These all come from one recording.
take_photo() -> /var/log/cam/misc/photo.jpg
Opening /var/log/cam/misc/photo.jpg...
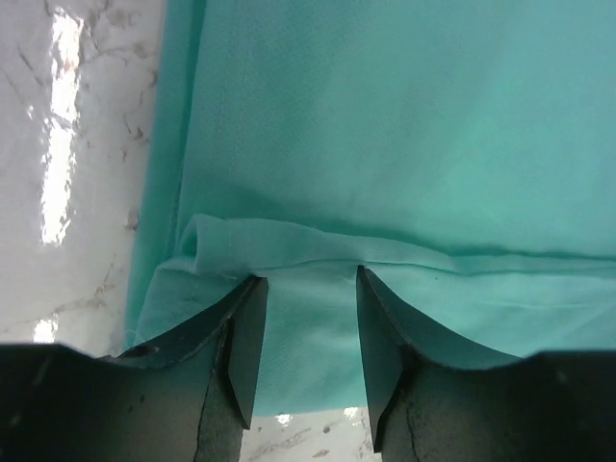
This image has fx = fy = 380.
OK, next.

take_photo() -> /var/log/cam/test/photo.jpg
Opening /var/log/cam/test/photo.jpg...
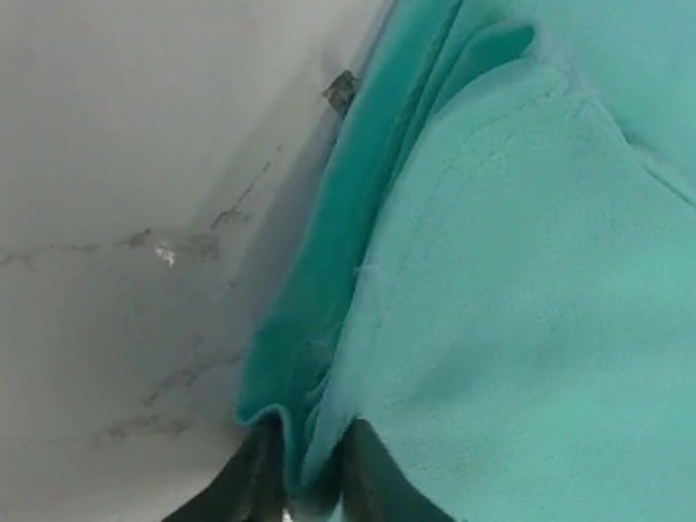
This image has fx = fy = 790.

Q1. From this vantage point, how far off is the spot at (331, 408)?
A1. I'd estimate 14.0 cm.

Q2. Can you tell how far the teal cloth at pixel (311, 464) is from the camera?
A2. Its depth is about 13.7 cm.

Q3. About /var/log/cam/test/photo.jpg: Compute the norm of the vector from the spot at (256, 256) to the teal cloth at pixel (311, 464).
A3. Close to 3.8 cm.

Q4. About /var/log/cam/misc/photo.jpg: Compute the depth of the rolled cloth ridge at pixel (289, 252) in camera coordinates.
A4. Roughly 14.8 cm from the viewpoint.

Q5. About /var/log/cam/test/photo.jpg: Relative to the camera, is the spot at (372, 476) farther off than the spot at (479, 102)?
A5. No.

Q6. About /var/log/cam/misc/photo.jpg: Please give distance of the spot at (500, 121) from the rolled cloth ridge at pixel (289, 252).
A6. Estimated: 10.3 cm.

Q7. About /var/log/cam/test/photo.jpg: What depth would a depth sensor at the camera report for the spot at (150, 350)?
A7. The depth is 13.3 cm.

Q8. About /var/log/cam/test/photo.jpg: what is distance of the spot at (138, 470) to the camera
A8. Around 13.7 cm.

